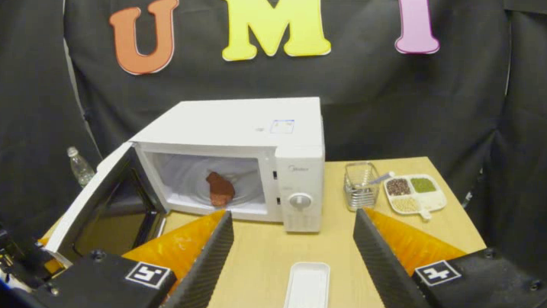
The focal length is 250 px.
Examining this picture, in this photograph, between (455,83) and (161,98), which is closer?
(455,83)

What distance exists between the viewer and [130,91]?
860 millimetres

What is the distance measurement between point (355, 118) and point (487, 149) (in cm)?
65.9

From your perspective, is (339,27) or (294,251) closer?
(294,251)

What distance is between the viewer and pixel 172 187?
62.2 centimetres

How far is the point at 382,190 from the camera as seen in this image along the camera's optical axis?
630mm

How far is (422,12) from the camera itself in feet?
1.851

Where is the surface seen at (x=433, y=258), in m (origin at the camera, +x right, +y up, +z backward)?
(0.067, -0.055, -0.081)

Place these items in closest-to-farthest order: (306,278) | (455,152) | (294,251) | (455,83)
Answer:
(306,278) < (294,251) < (455,83) < (455,152)

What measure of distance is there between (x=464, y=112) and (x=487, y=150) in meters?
0.275

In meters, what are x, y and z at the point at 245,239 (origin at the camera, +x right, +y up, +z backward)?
(-0.065, -0.225, -0.531)

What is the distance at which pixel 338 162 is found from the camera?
0.772m

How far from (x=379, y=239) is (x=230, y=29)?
0.818 metres

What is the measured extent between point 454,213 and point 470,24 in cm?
72.1

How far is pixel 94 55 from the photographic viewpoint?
0.780 m

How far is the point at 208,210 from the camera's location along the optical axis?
581 millimetres

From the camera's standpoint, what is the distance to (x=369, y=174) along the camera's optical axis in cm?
61.9

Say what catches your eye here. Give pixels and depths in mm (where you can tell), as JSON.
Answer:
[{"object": "small white tray", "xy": [307, 293], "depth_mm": 382}, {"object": "wire basket", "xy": [360, 186]}, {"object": "white microwave", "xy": [244, 140], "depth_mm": 458}, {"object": "sectioned dish", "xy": [416, 194], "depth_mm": 573}]
